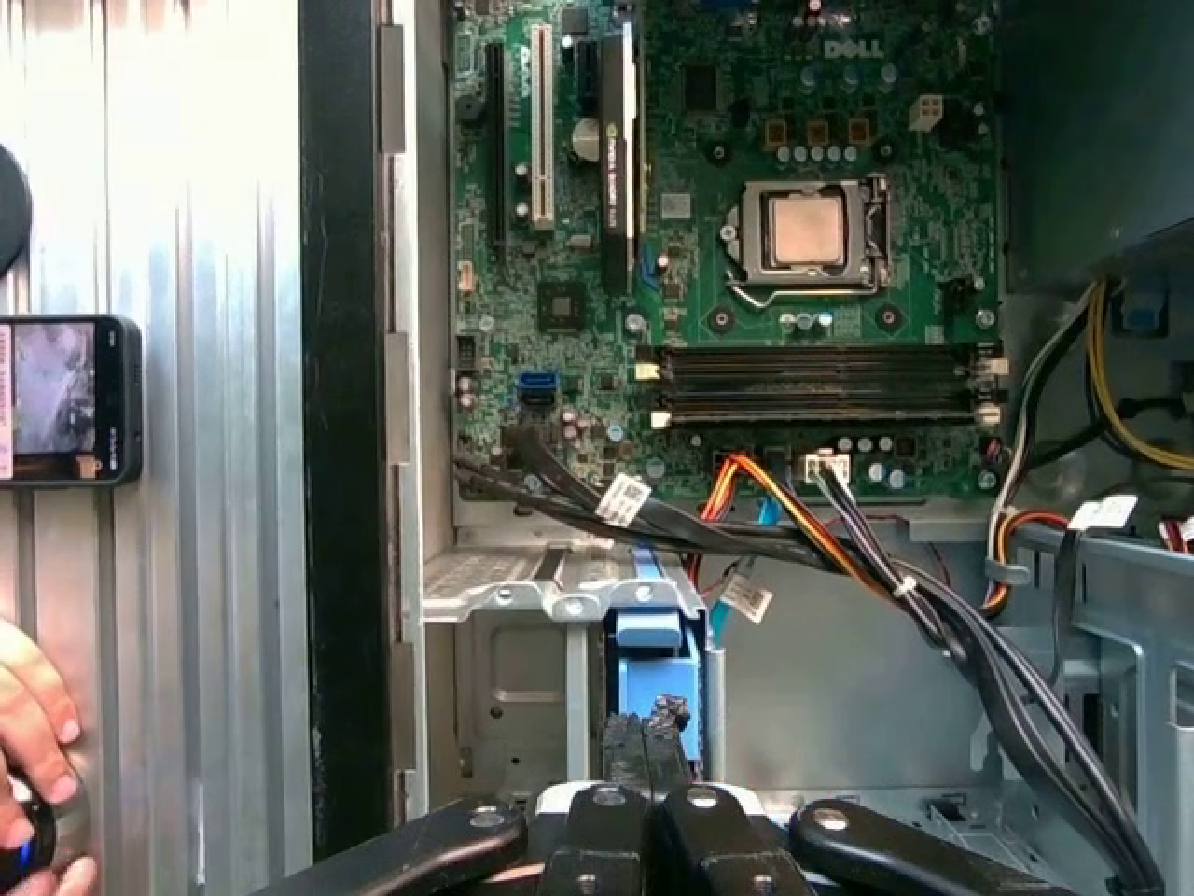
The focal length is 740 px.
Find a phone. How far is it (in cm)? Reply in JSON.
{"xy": [66, 424], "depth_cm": 33.7}
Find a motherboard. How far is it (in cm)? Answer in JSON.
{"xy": [745, 241], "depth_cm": 32.5}
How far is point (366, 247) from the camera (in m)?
0.174
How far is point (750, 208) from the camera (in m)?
0.325
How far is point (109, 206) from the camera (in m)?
0.348
